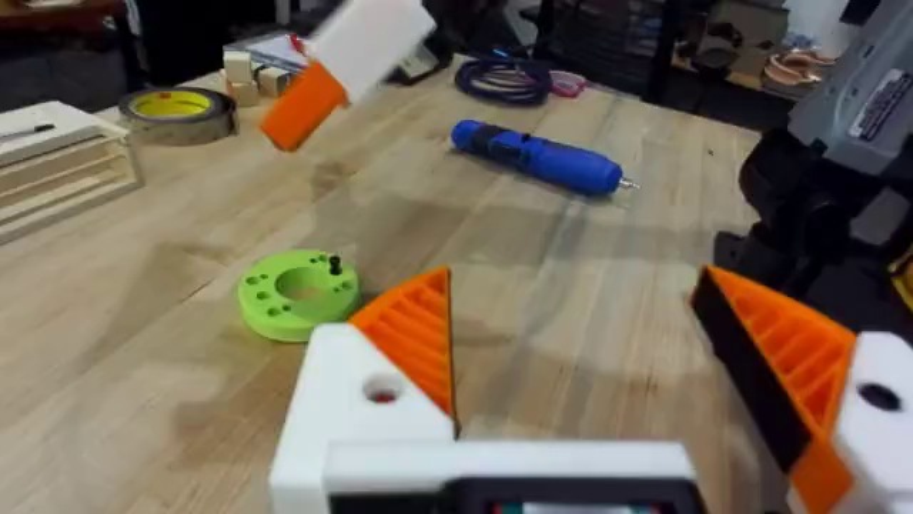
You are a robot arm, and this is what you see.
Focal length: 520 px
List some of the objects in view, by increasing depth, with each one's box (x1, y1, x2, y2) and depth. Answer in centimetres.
green plastic ring: [237, 250, 359, 343], 37.3 cm
yellow tape roll: [118, 87, 235, 146], 55.5 cm
blue electric screwdriver: [451, 120, 639, 196], 57.3 cm
wooden block: [224, 50, 254, 83], 63.5 cm
wooden block: [225, 80, 260, 107], 65.8 cm
wooden block: [257, 67, 292, 97], 68.9 cm
dark cable coil: [455, 57, 552, 106], 86.0 cm
yellow tape roll: [889, 247, 913, 311], 131.4 cm

